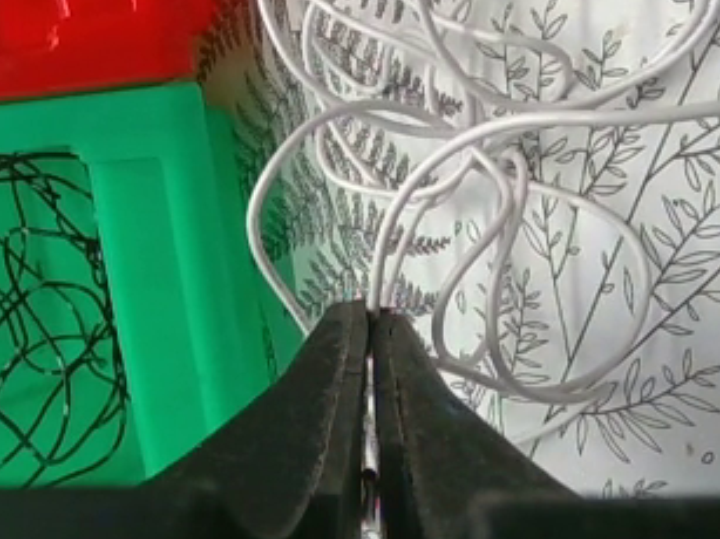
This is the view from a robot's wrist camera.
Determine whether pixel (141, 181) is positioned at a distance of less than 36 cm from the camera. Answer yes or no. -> Yes.
